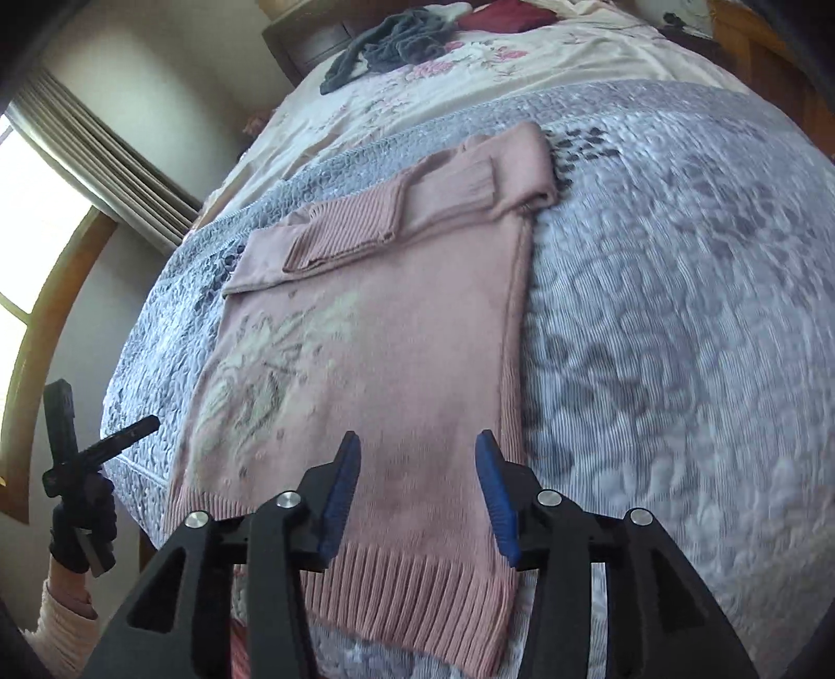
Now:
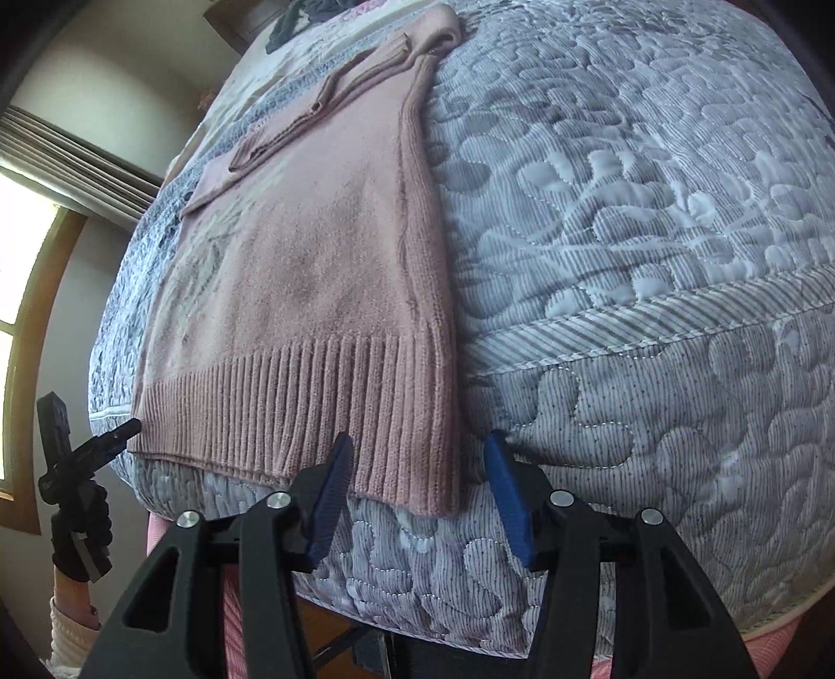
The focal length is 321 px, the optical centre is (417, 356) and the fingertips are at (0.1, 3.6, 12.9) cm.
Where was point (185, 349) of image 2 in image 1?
[243, 482]
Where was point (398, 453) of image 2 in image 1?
[461, 645]
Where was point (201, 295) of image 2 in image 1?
[259, 429]
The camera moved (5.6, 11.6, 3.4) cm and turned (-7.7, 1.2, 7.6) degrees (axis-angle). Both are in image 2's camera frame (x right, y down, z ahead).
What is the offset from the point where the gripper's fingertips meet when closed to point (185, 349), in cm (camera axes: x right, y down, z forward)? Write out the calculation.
Same point in image 1: (243, 482)
Lens distortion: too large to triangulate
Depth by eye: about 24.4 cm
Right of the camera: about -21.8 cm
Down from the camera: about -0.6 cm
From the fingertips = (right, down, depth) - fingertips = (-21.8, -0.6, 24.4) - (0.1, 3.6, 12.9) = (-21.9, -4.2, 11.5) cm
Between the fingers? no
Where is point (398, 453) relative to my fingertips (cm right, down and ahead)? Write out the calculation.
Same point in image 1: (461, 645)
Lens distortion: too large to triangulate
Depth by eye: about 12.9 cm
Right of the camera = (x - centre x) * depth / focal length = (398 - 417) * 12.9 / 321 = -0.8 cm
Down from the camera = (y - centre y) * depth / focal length = (453 - 356) * 12.9 / 321 = 3.9 cm
From the fingertips = (right, down, depth) - fingertips = (-0.8, 3.9, 12.9) - (0.1, 3.6, 12.9) = (-0.9, 0.3, 0.0) cm
Between the fingers? yes
